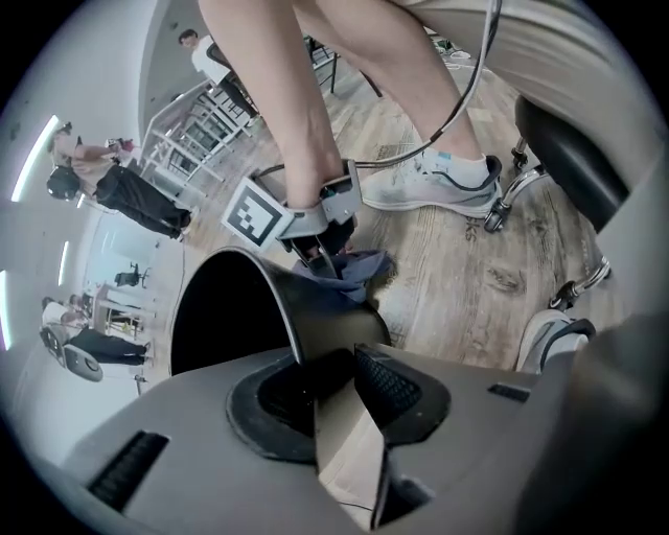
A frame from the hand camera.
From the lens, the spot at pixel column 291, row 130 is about 5.1 in away.
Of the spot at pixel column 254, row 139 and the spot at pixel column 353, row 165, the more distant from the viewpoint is the spot at pixel column 254, row 139.
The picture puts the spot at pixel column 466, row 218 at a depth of 10.2 in.
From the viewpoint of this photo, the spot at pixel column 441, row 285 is 10.0 in away.
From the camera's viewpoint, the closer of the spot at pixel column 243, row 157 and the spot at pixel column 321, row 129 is the spot at pixel column 321, row 129.
